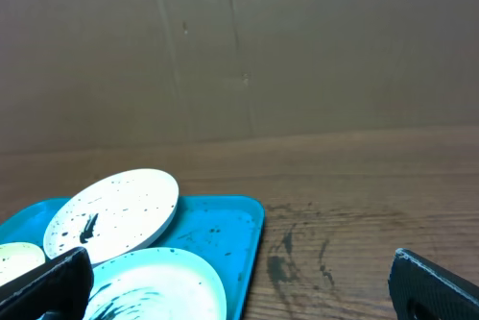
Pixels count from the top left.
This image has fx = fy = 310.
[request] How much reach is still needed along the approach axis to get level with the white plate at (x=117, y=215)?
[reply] 29.1 cm ahead.
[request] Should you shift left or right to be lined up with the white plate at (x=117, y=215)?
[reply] Easy: left.
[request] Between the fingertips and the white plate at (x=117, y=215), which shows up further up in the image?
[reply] In the image, the white plate at (x=117, y=215) appears further up.
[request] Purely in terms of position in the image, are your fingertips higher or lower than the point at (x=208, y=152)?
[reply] In the image, the fingertips appear lower than the point at (x=208, y=152).
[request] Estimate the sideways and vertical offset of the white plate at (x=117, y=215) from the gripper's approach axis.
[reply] It's 17.5 cm left and 19.7 cm down in the gripper's frame.
